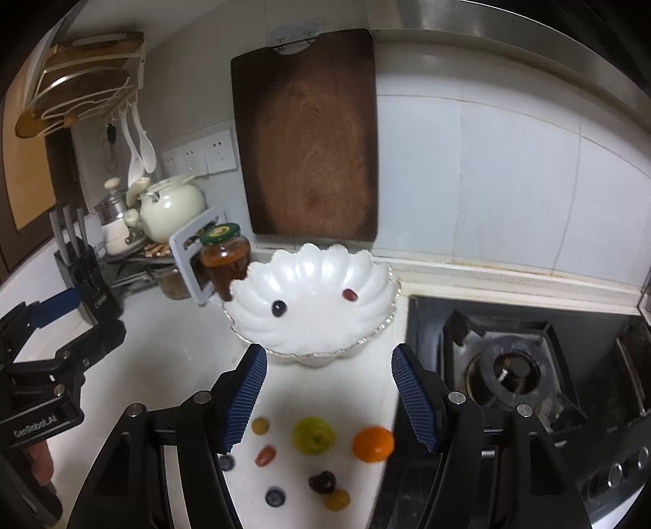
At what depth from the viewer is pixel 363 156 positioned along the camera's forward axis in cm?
37.1

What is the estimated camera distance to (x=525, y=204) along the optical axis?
13.53 inches

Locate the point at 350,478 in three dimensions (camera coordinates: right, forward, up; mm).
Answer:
(23, 213, -219)

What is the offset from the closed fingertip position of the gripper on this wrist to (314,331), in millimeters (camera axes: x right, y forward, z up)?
(-24, 277, -48)

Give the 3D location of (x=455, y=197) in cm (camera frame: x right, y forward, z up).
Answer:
(22.5, 39.0, 14.7)

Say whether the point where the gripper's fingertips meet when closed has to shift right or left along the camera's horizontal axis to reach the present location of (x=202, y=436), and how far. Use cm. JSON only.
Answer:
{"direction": "left", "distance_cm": 3.6}

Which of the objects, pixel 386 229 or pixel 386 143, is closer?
pixel 386 143

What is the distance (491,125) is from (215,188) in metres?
0.587

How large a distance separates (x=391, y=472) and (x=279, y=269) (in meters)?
0.404

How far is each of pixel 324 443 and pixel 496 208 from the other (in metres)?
0.460

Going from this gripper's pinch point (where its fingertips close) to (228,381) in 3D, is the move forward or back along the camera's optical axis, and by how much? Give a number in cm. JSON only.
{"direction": "back", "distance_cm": 4.7}

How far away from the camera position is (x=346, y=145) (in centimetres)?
36.9

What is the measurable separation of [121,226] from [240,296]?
383 millimetres

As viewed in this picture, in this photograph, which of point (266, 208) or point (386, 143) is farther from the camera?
point (266, 208)

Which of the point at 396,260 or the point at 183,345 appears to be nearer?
the point at 183,345

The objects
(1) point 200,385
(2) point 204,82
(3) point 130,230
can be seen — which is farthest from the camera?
(3) point 130,230

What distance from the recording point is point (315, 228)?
475 millimetres

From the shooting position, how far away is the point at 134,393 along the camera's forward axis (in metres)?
0.301

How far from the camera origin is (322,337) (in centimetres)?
39.2

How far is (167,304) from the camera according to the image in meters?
0.509

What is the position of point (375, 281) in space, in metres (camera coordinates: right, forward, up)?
(0.084, 0.449, -0.003)

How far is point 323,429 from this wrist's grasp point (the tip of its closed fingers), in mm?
159

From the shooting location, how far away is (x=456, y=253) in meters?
0.450

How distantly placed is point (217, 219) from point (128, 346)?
0.352 metres

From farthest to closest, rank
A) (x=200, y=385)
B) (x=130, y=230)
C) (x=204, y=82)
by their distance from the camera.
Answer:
(x=130, y=230) → (x=204, y=82) → (x=200, y=385)

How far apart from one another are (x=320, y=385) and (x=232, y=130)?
19.83 inches

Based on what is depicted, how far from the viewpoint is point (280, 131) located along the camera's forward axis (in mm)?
384
